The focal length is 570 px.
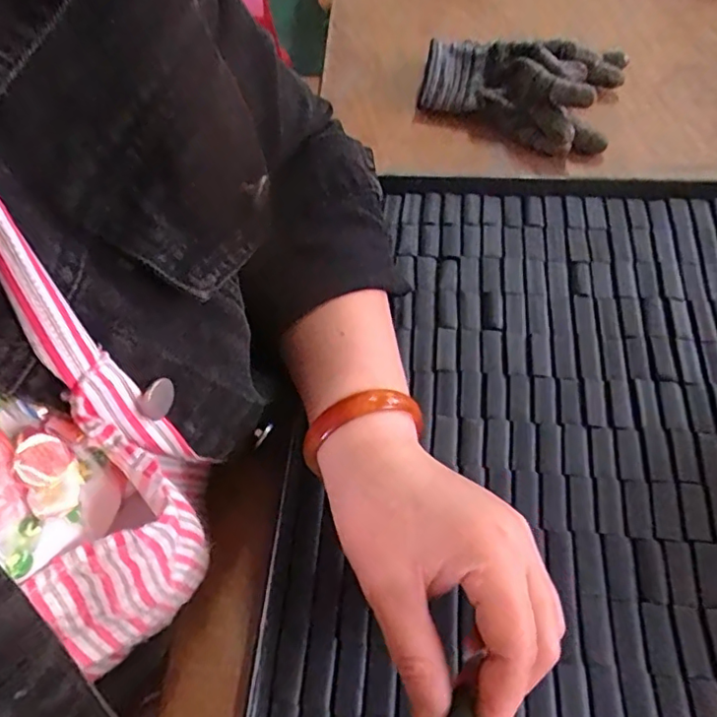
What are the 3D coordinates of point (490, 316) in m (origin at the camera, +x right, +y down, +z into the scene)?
(0.089, -0.028, 0.381)

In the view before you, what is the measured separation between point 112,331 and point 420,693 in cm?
17.5

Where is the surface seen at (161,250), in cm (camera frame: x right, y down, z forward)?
(-7.1, -3.9, 20.5)

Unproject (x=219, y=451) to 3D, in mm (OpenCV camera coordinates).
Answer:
(-67, 45, 273)

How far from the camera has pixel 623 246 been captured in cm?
40.4

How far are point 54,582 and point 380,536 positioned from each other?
120 mm

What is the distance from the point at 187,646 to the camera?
31.7cm

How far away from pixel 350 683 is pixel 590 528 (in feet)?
0.49

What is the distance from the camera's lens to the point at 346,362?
0.927ft

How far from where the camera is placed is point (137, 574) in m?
0.20

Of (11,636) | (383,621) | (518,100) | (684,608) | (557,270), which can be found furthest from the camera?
(518,100)

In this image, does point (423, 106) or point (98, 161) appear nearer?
point (98, 161)

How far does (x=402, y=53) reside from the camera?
21.27 inches

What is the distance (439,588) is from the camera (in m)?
0.22

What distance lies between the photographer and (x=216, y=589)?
33.0 centimetres

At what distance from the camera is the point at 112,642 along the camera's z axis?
0.743ft

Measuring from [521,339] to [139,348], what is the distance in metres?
0.25

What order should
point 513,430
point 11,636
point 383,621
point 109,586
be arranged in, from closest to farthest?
point 11,636 → point 109,586 → point 383,621 → point 513,430

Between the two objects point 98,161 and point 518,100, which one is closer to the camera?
point 98,161

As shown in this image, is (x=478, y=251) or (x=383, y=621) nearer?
(x=383, y=621)

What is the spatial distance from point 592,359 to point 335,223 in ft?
0.60

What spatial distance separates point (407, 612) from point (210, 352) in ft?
0.43

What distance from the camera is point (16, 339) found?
0.18 m
